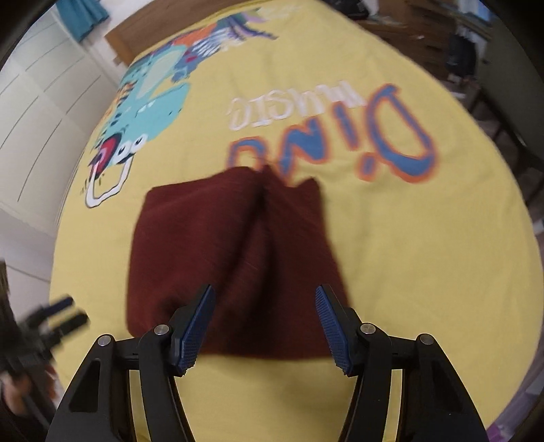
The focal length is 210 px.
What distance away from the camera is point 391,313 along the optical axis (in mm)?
196

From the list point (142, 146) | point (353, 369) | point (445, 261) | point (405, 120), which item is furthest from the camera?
point (142, 146)

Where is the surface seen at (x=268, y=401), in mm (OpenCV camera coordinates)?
(0, 209, 198)

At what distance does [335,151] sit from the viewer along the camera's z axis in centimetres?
28.2

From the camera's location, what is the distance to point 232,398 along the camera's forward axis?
210 millimetres

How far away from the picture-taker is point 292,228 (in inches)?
8.77

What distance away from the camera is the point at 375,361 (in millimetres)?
57

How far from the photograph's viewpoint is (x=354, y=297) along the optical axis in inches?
8.43

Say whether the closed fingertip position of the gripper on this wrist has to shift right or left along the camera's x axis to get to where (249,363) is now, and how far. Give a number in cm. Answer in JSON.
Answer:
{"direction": "left", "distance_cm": 2.4}

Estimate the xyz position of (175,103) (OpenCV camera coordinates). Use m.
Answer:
(-0.277, -0.387, 0.495)

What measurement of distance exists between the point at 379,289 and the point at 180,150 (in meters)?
0.425

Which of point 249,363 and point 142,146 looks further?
point 142,146

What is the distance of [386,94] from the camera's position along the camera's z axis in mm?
306

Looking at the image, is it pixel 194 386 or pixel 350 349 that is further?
pixel 194 386

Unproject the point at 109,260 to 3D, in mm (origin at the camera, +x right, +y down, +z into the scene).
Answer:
(-333, 59, 347)

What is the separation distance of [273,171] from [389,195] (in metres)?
0.154

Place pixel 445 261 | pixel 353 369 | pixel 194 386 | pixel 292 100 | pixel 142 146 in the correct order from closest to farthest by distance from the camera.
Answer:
pixel 353 369, pixel 445 261, pixel 194 386, pixel 292 100, pixel 142 146

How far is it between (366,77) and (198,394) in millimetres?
678

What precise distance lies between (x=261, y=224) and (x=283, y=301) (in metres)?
0.085

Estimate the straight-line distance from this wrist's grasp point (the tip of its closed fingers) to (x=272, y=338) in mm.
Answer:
112

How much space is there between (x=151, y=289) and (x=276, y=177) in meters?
0.192

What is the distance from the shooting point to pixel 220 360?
23.0cm

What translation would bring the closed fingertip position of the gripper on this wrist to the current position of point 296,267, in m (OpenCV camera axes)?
(0.028, 0.000, 0.086)

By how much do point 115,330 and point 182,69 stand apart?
0.943 metres

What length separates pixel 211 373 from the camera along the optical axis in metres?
0.227

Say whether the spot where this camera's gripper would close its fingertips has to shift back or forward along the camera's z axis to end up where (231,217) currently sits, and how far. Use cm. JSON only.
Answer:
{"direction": "forward", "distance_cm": 7.5}
